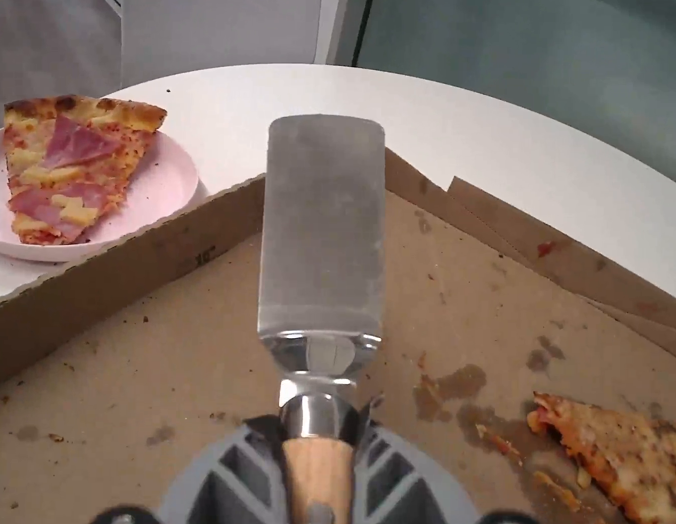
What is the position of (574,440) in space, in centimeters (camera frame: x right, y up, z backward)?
(13.3, -9.9, -26.3)

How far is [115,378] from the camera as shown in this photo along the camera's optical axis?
246mm

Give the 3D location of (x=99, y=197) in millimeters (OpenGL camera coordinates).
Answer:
(-172, 48, -343)

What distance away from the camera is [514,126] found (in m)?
0.692

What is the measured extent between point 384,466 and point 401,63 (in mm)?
1256

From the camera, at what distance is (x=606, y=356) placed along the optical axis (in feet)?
1.152

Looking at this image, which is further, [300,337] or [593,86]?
[593,86]

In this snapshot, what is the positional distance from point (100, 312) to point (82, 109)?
0.693ft

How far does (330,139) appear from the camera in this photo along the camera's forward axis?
15.0 centimetres

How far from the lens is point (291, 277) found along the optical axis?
0.131m

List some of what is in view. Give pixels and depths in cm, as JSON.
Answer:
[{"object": "open cardboard pizza box", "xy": [108, 434], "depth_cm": 22.1}, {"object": "metal spatula", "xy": [321, 229], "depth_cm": 13.7}]

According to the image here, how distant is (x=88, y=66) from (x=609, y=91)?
2.449 metres

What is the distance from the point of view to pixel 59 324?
0.246 meters

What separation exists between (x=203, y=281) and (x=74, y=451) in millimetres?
135

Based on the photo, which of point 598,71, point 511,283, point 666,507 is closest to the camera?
point 666,507

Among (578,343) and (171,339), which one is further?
(578,343)

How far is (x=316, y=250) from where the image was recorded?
134 millimetres

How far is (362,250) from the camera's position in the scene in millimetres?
135
